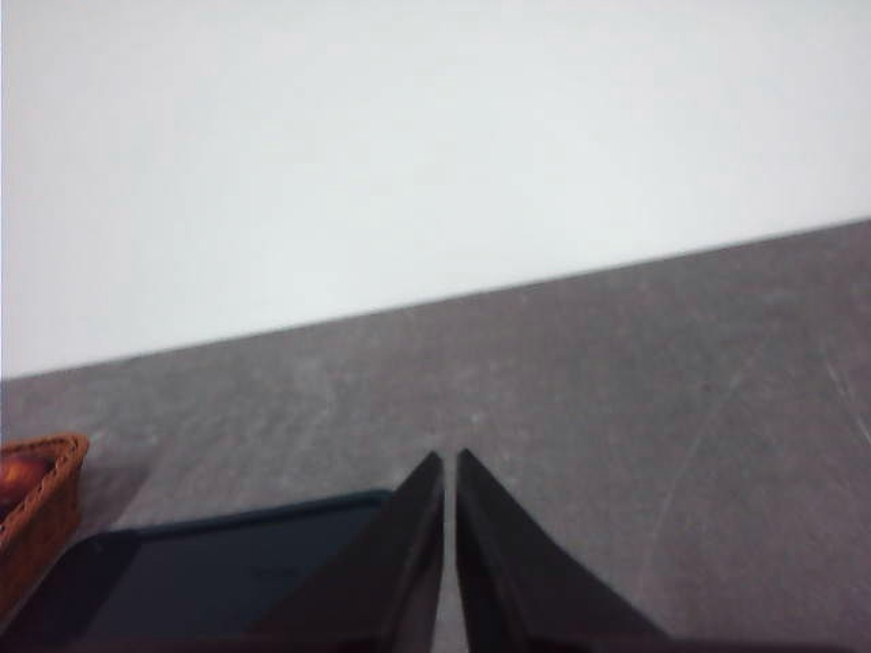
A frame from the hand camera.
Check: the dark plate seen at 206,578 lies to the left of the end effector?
yes
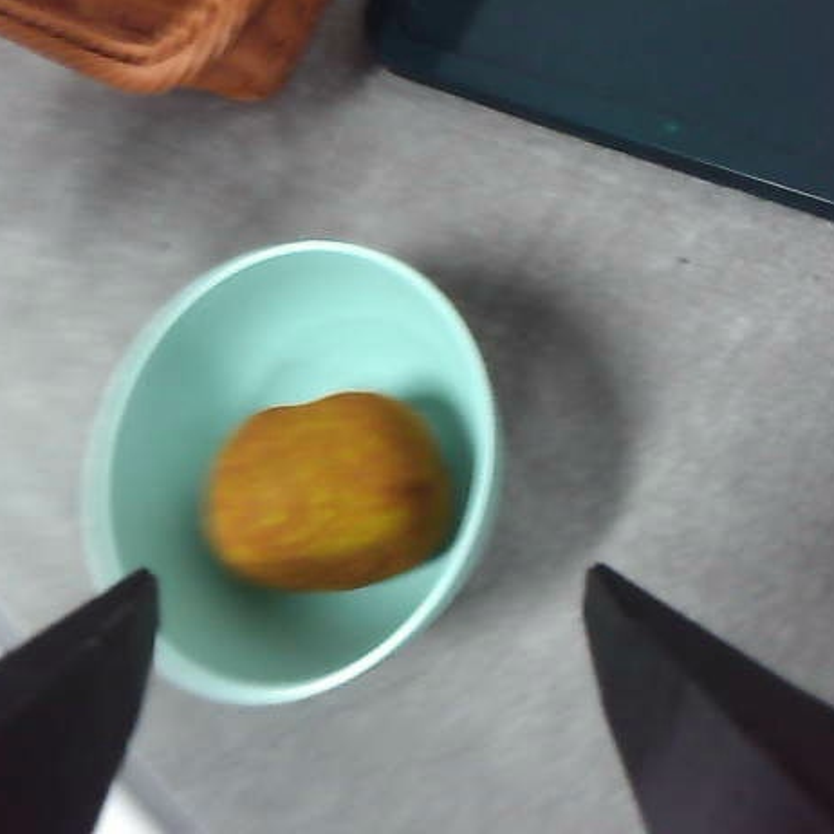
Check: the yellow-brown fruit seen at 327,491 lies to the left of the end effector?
yes
